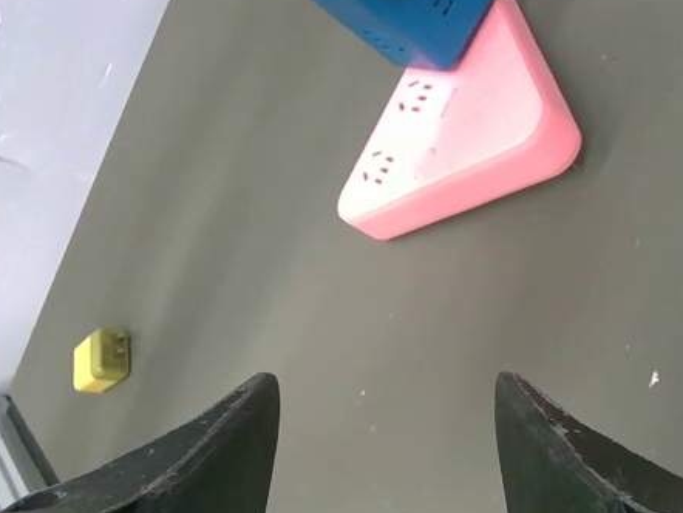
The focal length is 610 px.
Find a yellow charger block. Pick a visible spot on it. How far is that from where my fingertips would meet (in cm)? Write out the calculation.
Where the fingertips would meet: pixel (386, 385), depth ≈ 14.9 cm
Yellow charger block: pixel (101, 360), depth ≈ 48.2 cm
Ahead = object depth - fingertip depth = 48.2 - 14.9 = 33.3 cm
Right of the fingertips ≈ -23.7 cm
Down from the fingertips ≈ 2.6 cm
Straight-line distance = √(ahead² + right² + down²) = √(33.3² + (-23.7)² + 2.6²) = 41.0 cm
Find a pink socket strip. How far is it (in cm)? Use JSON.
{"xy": [485, 129], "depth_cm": 27.9}
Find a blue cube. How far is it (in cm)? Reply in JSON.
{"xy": [421, 27], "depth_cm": 27.8}
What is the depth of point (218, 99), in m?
0.508
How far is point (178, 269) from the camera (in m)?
0.487
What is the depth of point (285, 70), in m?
0.459
